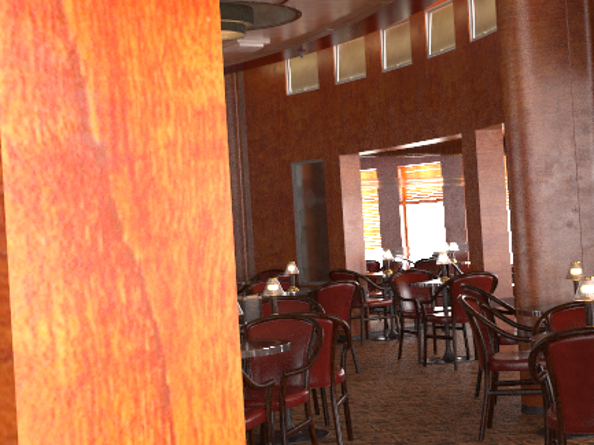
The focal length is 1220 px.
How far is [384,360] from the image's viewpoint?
11.2 meters

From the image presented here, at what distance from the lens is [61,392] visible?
4.36 ft

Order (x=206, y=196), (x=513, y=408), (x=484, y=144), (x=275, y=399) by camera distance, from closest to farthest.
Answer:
(x=206, y=196)
(x=275, y=399)
(x=513, y=408)
(x=484, y=144)

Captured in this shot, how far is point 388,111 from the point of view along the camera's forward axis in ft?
41.2

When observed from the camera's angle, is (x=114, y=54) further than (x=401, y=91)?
No

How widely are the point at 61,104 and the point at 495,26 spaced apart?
9.25 metres

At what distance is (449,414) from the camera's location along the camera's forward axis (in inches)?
309

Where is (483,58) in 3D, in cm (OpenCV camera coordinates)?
(162, -144, 1050)

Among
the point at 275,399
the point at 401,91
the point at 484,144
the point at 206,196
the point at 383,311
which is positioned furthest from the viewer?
the point at 383,311

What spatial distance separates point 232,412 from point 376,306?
451 inches

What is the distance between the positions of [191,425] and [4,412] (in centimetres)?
25

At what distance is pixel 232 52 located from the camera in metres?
13.2

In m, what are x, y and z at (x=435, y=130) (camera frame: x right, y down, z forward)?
(1.33, -0.89, 11.65)

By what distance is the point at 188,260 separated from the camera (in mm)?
1486

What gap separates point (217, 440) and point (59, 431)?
24 cm

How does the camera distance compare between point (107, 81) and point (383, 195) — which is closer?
point (107, 81)

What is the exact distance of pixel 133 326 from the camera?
55.6 inches

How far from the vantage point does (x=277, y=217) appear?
14623 mm

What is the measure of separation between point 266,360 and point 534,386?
1.99 m

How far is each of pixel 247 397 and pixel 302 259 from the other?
828 centimetres

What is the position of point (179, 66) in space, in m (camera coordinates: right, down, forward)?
(-0.14, -0.19, 1.49)

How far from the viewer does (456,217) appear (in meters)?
14.5

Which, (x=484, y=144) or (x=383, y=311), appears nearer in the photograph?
(x=484, y=144)
